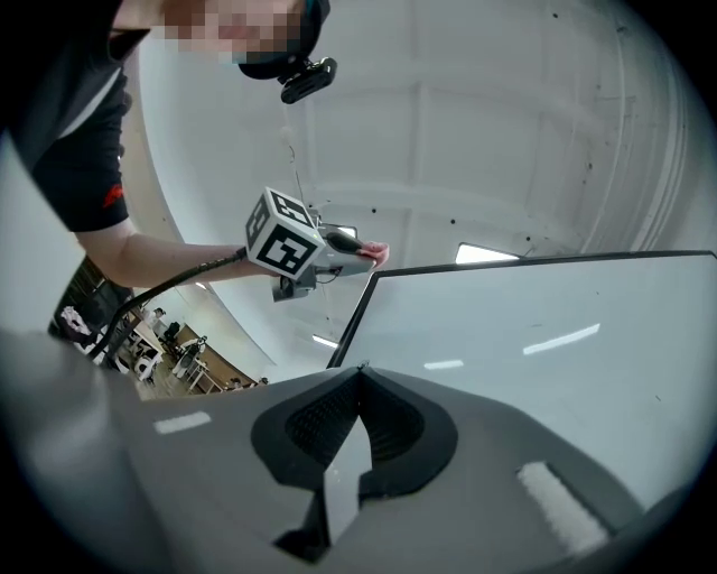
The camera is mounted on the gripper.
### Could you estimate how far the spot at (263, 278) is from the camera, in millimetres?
around 3461 millimetres

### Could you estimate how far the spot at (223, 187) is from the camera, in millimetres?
around 2447 millimetres

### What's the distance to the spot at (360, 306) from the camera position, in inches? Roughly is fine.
around 12 inches

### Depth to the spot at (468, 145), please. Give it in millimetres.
around 1371 millimetres

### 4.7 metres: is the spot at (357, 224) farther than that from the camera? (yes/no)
no

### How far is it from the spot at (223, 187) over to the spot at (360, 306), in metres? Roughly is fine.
around 3.91 metres

